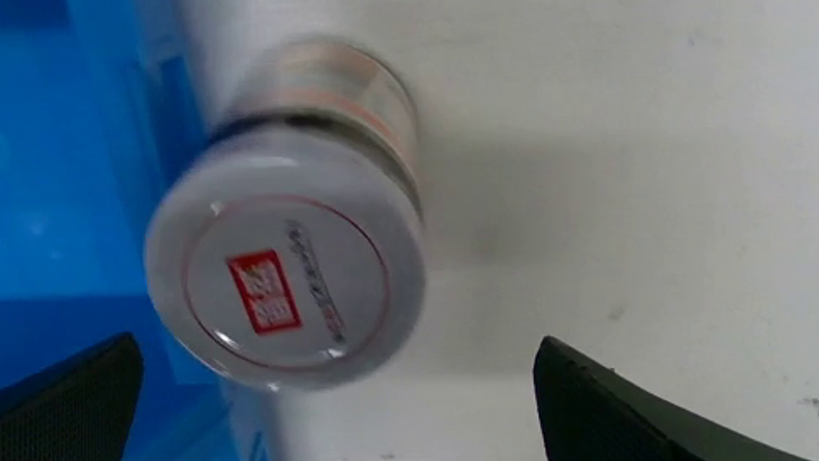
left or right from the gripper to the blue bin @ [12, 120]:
Left.
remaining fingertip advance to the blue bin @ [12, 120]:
9.7 cm.
